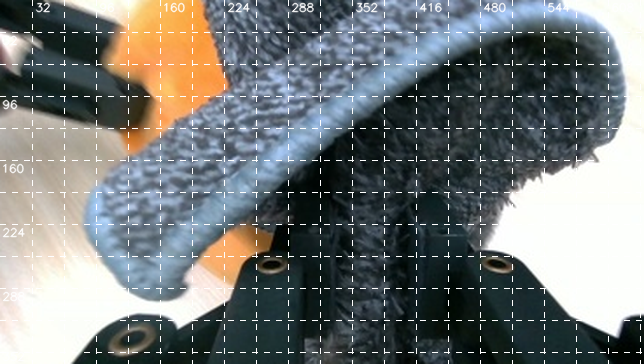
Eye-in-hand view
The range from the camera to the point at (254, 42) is 88 millimetres.
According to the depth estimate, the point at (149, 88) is 133 millimetres from the camera.
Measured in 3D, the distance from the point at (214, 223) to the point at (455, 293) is 47 millimetres.
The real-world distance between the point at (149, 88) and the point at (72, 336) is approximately 126 millimetres.
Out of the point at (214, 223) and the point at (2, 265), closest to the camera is the point at (214, 223).
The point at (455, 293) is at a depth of 73 millimetres.
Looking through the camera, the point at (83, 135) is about 219 millimetres away.
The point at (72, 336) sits 178 millimetres from the camera.
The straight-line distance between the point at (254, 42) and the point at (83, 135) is 178 millimetres.
